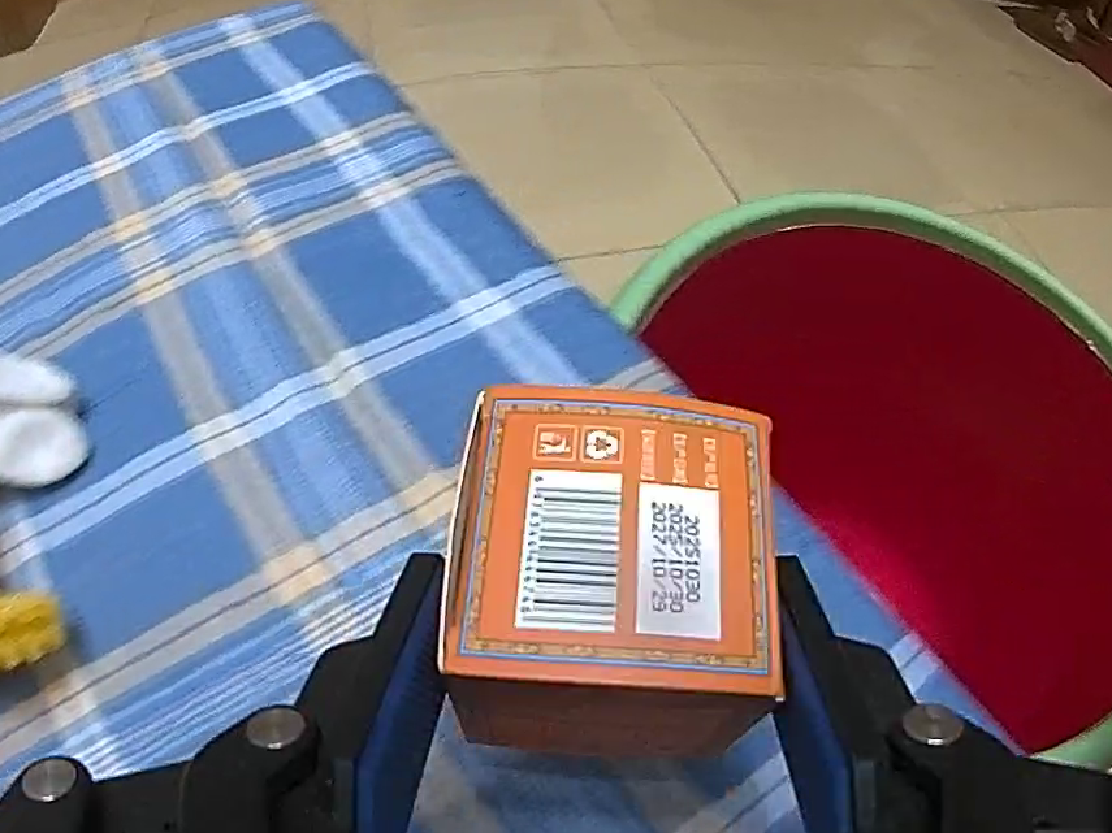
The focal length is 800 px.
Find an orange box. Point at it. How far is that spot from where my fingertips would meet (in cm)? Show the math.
Where the fingertips would meet: at (612, 578), depth ≈ 13.1 cm
Orange box: at (610, 615), depth ≈ 9.5 cm
Ahead = object depth − fingertip depth = 9.5 − 13.1 = -3.6 cm
Right of the fingertips ≈ 0.0 cm
Down from the fingertips ≈ -0.5 cm
Straight-line distance = √(ahead² + right² + down²) = √((-3.6)² + 0.0² + (-0.5)²) = 3.6 cm
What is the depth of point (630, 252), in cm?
110.0
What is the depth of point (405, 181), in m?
0.270
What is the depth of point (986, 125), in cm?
152.1
